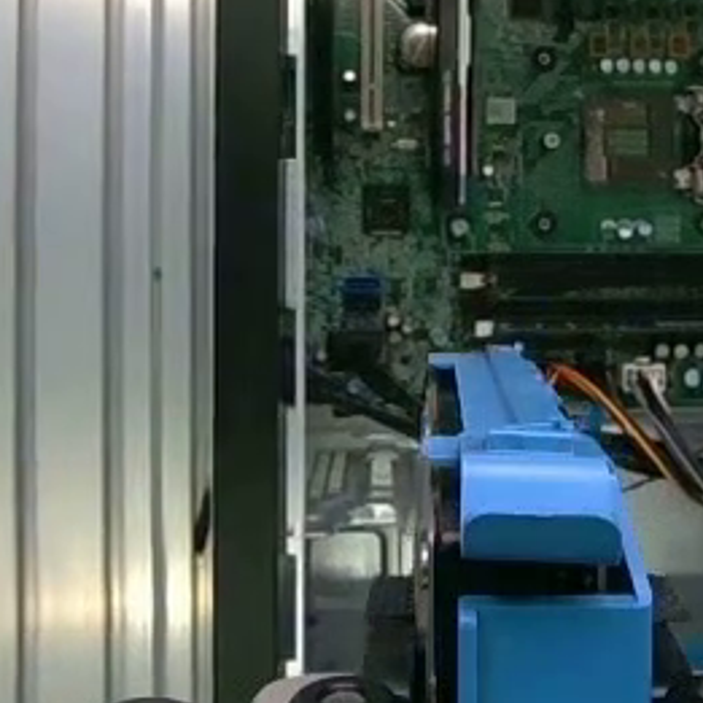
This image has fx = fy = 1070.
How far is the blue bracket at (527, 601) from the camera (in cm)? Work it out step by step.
Real span: about 2.2 cm
Edges: (458, 607), (646, 591)
Apparent span = sqrt((646 - 458)^2 + (607 - 591)^2) = 189 px
Depth = focal length * real span / apparent span = 1070 * 2.2 / 189 = 12.5 cm
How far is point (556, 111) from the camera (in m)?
0.487
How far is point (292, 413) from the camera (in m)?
0.324
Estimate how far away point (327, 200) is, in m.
0.477
